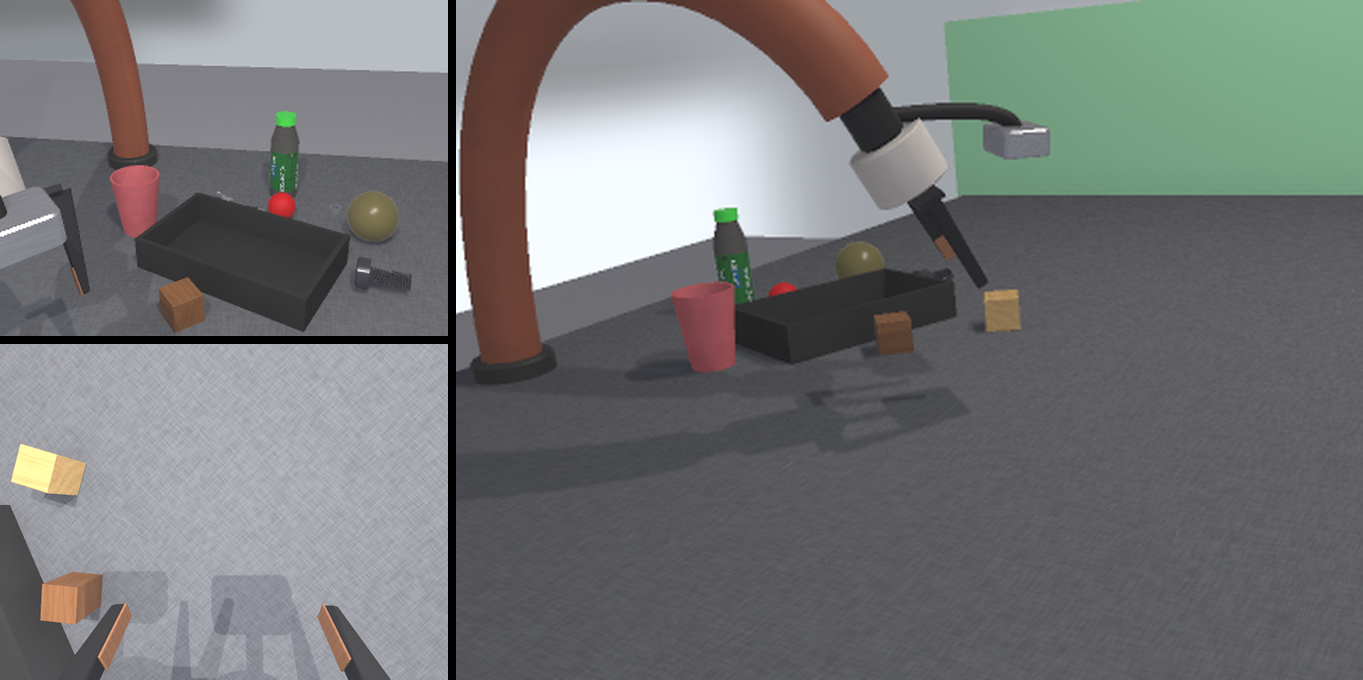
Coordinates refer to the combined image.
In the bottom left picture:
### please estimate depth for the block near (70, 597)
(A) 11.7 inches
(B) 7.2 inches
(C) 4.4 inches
B

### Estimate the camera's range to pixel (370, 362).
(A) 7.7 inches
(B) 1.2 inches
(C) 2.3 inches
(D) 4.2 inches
A

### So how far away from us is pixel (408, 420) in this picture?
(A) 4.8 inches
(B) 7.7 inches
B

